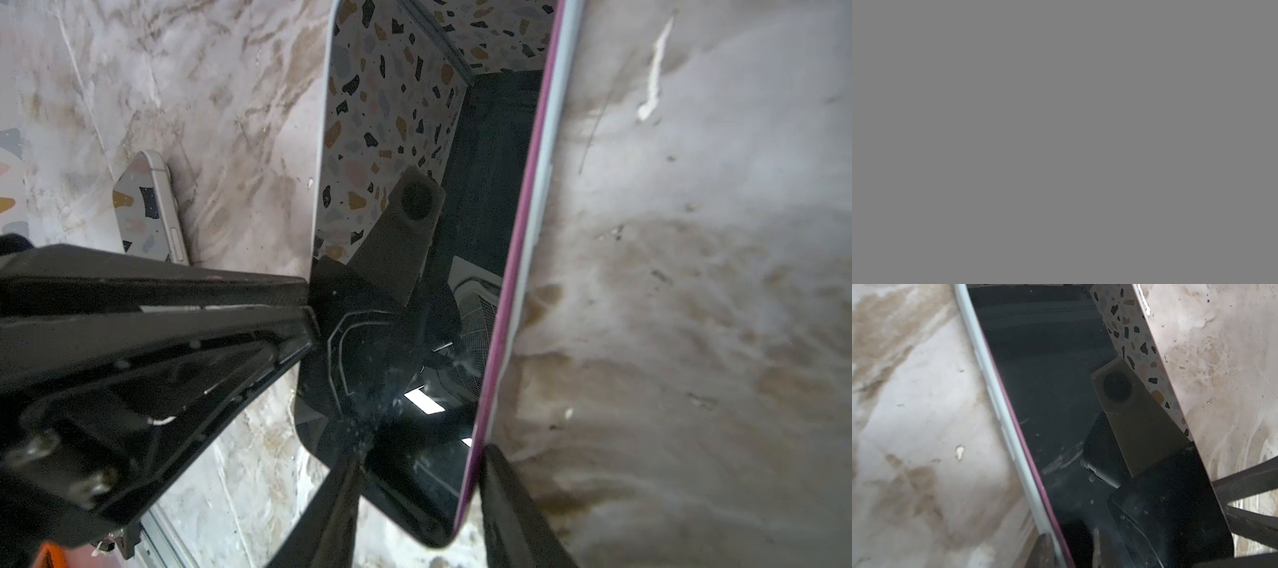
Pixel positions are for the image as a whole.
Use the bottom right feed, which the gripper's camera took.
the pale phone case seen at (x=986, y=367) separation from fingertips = 65 mm
